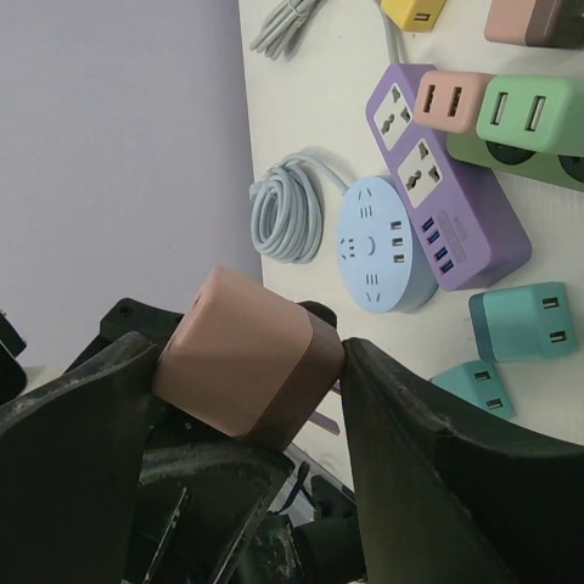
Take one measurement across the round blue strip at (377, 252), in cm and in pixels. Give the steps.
Physical size ≈ 10.9 cm
Endpoints: (350, 188), (403, 311)
Size in the image = sqrt((403 - 350)^2 + (311 - 188)^2) = 134 px
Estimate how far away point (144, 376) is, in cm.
13.6
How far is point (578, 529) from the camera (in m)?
0.05
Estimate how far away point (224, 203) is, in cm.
73.3
